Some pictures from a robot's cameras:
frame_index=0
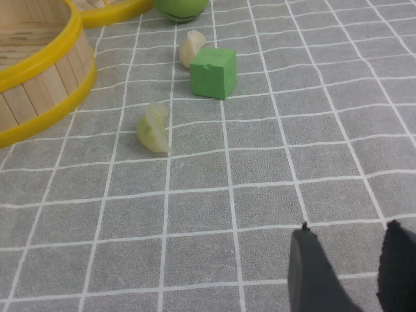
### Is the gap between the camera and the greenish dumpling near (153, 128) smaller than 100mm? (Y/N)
N

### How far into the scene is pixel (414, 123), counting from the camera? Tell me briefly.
329mm.

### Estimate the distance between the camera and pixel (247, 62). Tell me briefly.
Approximately 429mm.

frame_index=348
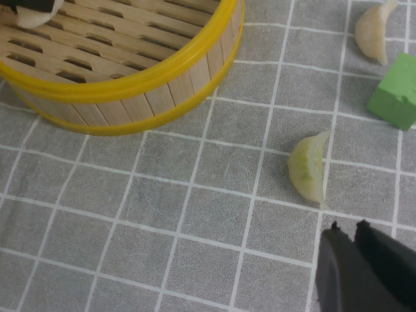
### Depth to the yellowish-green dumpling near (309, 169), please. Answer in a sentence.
I'd estimate 279mm.

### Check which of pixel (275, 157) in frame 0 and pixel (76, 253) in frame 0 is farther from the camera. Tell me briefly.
Pixel (275, 157) in frame 0, by depth.

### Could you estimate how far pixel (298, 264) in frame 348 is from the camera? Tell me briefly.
273mm, roughly.

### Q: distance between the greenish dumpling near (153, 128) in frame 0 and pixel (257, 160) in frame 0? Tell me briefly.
About 91mm.

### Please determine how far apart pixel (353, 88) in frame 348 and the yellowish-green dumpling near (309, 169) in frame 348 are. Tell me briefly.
Around 91mm, point to point.

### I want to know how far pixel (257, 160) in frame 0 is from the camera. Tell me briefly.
Looks like 315mm.

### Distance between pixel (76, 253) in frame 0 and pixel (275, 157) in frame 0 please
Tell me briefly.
Around 167mm, point to point.

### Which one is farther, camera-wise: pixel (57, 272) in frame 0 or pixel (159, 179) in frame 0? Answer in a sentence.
Pixel (159, 179) in frame 0 is the more distant one.

